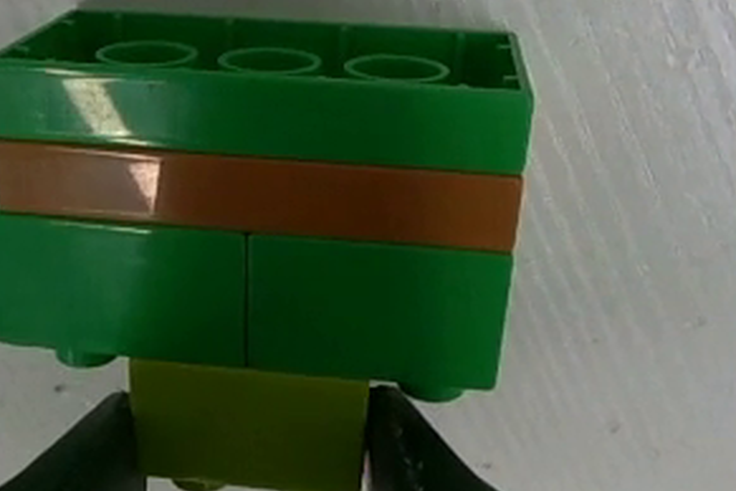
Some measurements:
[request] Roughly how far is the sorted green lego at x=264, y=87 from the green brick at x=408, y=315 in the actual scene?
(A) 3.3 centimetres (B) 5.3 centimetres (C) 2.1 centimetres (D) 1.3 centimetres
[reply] A
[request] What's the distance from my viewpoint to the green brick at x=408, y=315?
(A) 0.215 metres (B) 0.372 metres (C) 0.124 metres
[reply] C
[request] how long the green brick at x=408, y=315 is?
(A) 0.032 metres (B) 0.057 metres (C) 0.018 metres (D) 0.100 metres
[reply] A
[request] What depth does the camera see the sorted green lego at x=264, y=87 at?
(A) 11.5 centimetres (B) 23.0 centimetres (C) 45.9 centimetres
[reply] A
